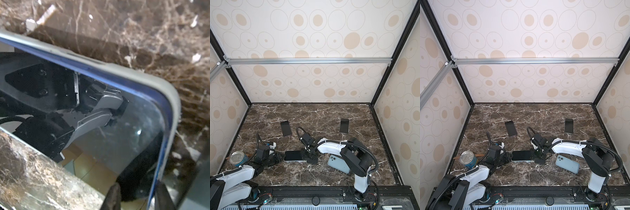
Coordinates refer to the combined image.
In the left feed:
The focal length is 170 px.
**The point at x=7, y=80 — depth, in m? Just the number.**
0.129

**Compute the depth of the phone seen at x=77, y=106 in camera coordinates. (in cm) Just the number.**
9.8

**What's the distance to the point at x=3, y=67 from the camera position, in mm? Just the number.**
125

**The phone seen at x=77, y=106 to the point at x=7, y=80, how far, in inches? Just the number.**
2.4

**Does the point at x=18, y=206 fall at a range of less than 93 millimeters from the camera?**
nope

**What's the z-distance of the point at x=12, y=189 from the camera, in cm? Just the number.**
22.4

